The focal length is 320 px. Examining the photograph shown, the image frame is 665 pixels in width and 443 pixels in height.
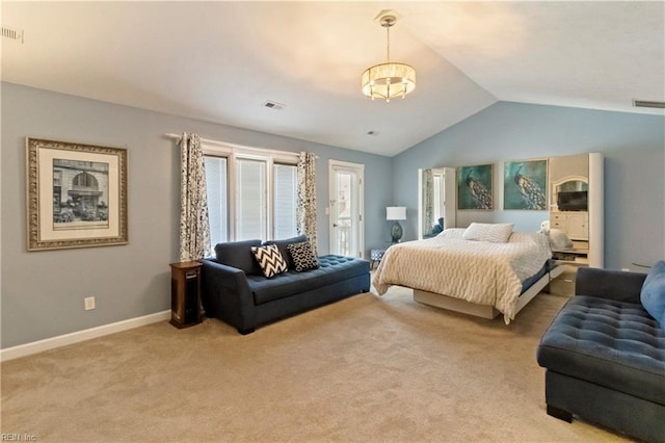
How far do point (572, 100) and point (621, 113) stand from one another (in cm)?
87

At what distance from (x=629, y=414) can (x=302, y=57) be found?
357 cm

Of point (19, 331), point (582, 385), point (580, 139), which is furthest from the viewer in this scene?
point (580, 139)

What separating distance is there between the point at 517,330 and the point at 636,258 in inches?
108

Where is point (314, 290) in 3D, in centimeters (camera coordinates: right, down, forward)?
(-22, 84, 388)

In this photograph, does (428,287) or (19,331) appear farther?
(428,287)

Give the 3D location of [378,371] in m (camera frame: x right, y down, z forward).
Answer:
(0.36, 1.17, 2.48)

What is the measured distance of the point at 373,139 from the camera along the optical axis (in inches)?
228

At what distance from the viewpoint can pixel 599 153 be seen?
456 cm

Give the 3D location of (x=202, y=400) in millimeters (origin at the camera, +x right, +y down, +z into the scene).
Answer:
(-865, 1188, 2105)

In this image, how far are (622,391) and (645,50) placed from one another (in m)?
2.39

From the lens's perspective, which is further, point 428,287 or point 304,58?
point 428,287

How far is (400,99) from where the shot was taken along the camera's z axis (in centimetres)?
448

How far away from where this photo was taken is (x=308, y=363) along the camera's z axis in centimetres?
261

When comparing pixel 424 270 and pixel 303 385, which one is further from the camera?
pixel 424 270

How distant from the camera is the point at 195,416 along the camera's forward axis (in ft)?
6.40

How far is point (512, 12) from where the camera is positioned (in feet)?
7.41

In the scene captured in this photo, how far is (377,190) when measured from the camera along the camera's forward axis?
21.9 ft

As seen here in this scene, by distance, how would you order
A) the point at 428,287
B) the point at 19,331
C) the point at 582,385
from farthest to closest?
the point at 428,287, the point at 19,331, the point at 582,385

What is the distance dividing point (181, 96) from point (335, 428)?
132 inches

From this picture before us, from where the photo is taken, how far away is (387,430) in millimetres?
1832

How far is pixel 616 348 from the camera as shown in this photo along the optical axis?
1863mm

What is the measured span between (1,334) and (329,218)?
4130 mm
